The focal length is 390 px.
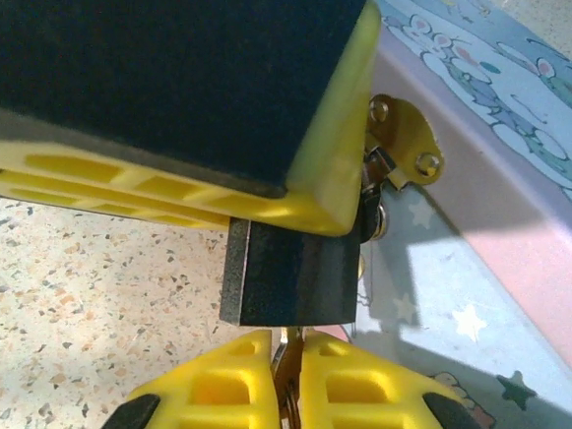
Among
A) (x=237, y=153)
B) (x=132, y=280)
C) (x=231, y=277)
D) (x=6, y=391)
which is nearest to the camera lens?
(x=237, y=153)

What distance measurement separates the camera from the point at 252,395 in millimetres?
66

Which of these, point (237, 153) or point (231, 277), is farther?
point (231, 277)

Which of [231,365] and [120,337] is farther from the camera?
[120,337]

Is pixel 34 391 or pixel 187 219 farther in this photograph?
pixel 34 391

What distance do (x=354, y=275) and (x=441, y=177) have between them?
0.03m

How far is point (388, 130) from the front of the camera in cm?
8.3

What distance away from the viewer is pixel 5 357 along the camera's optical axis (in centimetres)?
12.5

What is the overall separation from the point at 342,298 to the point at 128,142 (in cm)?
5.9

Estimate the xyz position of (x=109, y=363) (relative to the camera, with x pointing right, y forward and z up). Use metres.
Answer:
(-0.059, 0.129, -0.050)

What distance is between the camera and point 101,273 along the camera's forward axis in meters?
0.15

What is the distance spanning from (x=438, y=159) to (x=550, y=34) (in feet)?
1.21

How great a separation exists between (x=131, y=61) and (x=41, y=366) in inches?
5.12

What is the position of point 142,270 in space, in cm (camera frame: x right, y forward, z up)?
(-5.6, 15.0, -2.2)

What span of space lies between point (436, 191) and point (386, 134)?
0.055ft

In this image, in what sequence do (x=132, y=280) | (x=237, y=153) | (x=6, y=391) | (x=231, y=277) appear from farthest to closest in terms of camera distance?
(x=132, y=280), (x=6, y=391), (x=231, y=277), (x=237, y=153)

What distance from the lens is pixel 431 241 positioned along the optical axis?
78 mm

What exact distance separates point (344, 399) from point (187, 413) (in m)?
0.03

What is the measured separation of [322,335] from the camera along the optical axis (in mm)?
86

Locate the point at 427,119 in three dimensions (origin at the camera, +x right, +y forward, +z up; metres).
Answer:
(0.028, 0.077, 0.019)

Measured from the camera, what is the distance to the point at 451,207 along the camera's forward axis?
0.247 ft

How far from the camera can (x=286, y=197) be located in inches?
1.89

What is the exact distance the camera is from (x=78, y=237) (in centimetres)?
15.3
